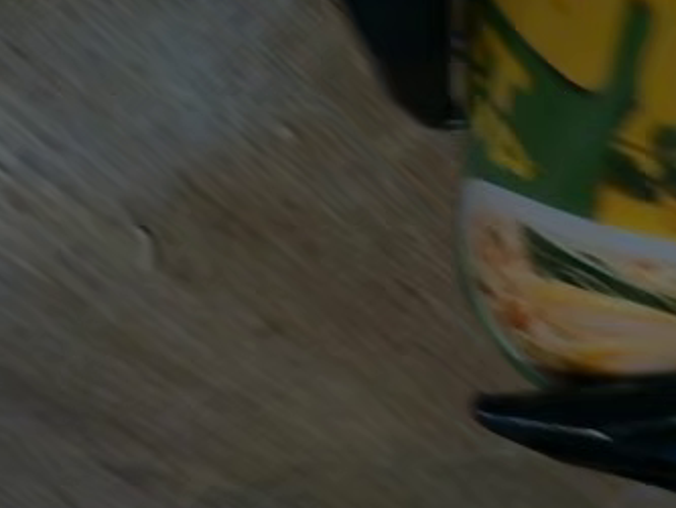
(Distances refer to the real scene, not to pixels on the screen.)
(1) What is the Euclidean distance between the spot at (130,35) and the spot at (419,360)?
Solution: Close to 9.8 cm.
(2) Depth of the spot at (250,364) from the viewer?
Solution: About 19.4 cm.
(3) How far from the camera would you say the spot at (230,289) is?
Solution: Depth: 18.9 cm.
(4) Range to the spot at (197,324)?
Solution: Roughly 19.0 cm.
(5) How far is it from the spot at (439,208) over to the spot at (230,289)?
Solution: 5.1 cm
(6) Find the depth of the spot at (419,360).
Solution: I'd say 19.9 cm.
